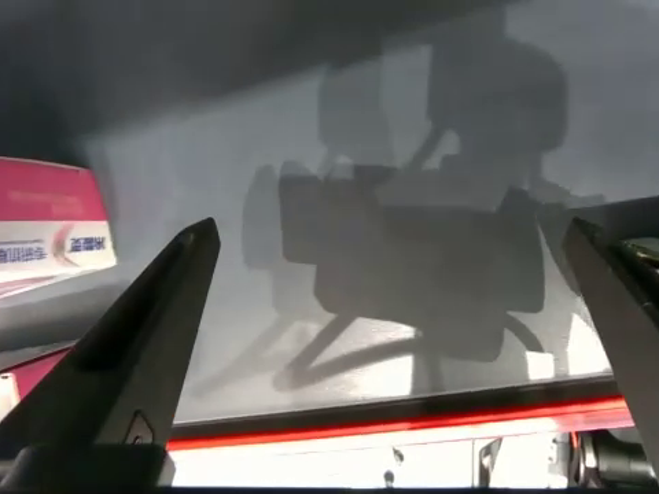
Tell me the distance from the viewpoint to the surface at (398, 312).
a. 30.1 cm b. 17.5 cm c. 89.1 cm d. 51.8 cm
b
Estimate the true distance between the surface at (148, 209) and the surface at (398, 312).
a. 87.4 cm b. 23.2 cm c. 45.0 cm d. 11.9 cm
d
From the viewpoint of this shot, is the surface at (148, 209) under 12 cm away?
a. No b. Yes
a
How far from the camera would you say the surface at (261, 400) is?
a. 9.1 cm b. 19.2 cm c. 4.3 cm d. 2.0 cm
b
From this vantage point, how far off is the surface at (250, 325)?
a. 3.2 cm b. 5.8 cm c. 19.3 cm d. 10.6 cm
c
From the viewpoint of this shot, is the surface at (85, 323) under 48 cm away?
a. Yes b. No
a
